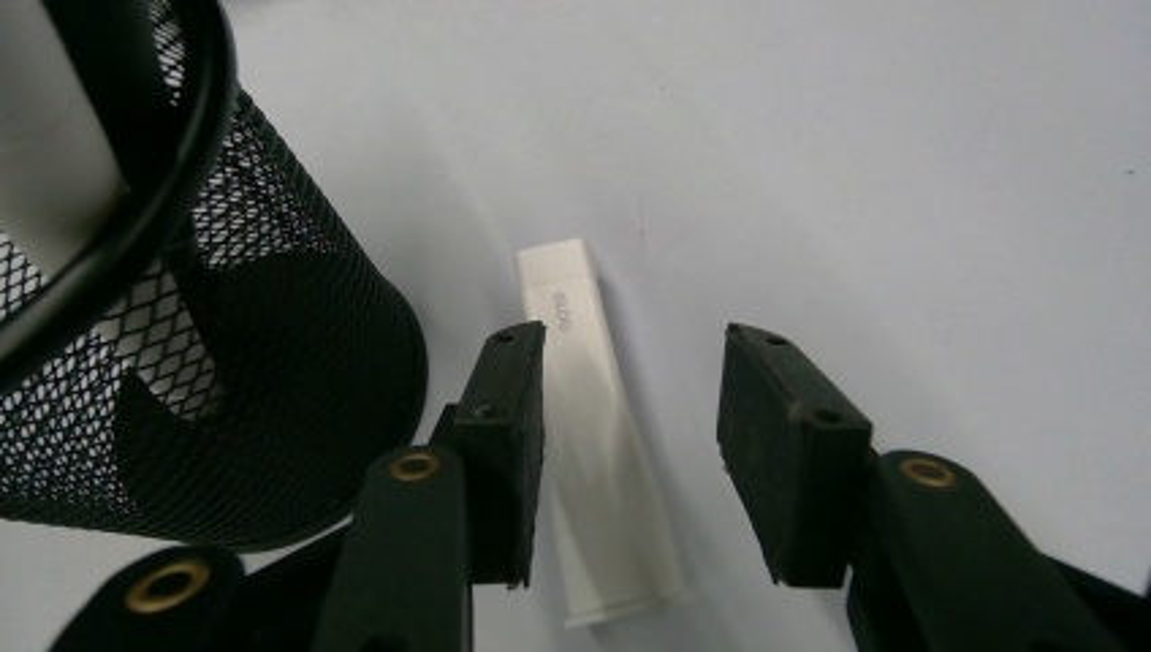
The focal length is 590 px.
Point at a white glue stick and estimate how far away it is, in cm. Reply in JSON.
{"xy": [612, 536], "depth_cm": 11.8}
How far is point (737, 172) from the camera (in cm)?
18.2
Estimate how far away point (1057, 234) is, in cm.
16.6
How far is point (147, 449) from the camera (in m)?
0.103
